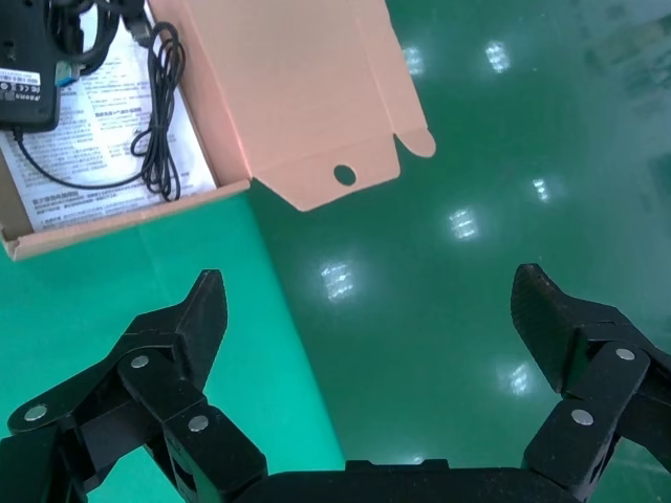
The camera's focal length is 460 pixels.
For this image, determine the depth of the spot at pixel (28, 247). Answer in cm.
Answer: About 30.9 cm from the camera.
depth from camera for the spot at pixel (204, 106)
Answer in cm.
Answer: That's 42.0 cm.
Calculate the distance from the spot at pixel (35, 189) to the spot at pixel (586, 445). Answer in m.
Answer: Approximately 0.383 m.
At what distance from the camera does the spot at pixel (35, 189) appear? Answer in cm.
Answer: It's 33.9 cm away.
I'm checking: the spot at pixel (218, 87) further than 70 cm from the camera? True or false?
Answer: false
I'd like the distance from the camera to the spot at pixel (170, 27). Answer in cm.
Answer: I'd estimate 41.0 cm.
